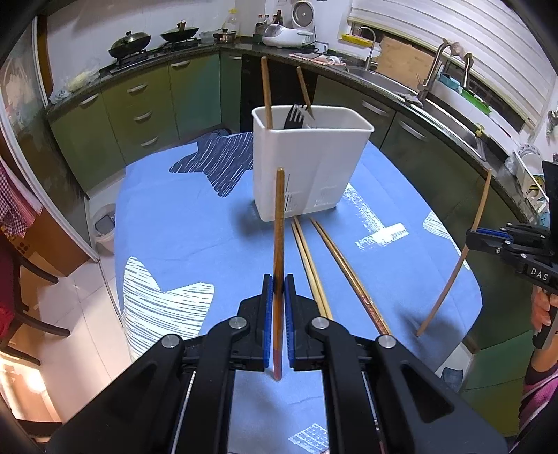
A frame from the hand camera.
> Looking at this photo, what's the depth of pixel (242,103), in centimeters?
131.0
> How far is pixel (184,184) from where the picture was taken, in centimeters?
35.5
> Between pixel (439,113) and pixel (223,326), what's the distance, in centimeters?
118.4
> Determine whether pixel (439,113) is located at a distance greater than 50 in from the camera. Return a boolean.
False
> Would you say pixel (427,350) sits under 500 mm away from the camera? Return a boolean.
True
